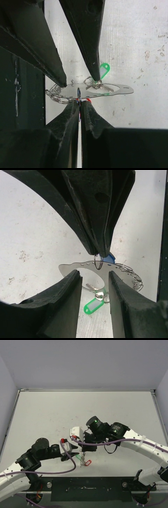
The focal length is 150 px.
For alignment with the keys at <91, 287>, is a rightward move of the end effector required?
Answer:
no
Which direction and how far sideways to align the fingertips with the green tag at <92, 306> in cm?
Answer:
1.0 cm left
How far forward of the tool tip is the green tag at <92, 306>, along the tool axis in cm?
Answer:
4.1 cm
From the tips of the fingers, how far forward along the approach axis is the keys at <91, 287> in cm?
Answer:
8.0 cm
